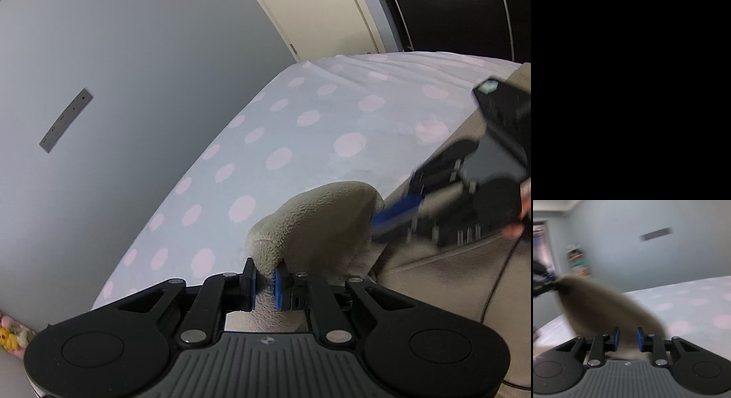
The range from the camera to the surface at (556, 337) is 0.50 m.
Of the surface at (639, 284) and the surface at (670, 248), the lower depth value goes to the surface at (670, 248).
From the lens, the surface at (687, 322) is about 0.32 m away.
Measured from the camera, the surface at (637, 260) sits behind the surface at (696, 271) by 0.32 m.
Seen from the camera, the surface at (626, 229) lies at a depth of 1.44 m.
